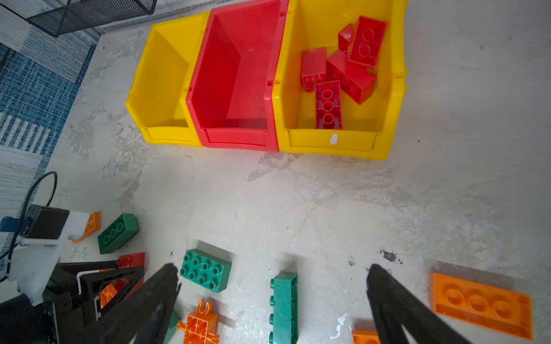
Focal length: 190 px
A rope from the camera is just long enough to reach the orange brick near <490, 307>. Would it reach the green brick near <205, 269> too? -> no
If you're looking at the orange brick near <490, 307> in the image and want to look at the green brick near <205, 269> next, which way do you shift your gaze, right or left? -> left
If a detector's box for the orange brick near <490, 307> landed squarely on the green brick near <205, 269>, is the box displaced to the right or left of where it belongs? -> left
